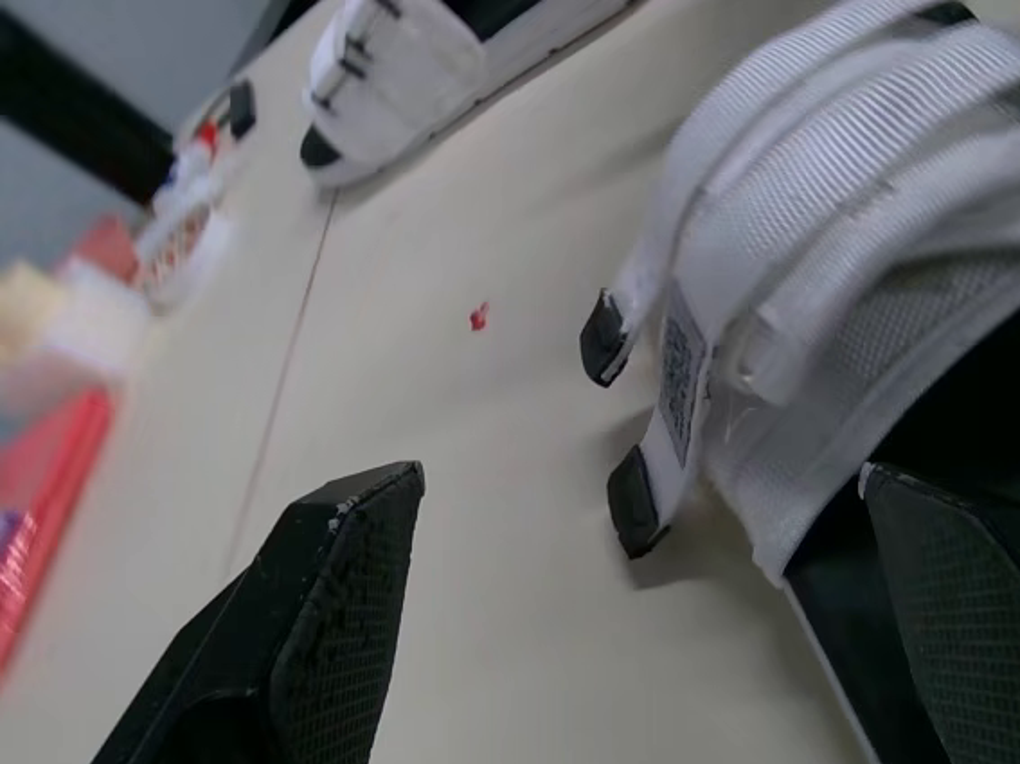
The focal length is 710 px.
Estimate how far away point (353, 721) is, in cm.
7.3
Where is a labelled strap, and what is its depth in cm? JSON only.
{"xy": [824, 169], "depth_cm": 10.8}
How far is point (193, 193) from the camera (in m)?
0.577
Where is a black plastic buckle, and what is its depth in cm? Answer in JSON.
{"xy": [630, 489], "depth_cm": 16.7}
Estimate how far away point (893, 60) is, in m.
0.111
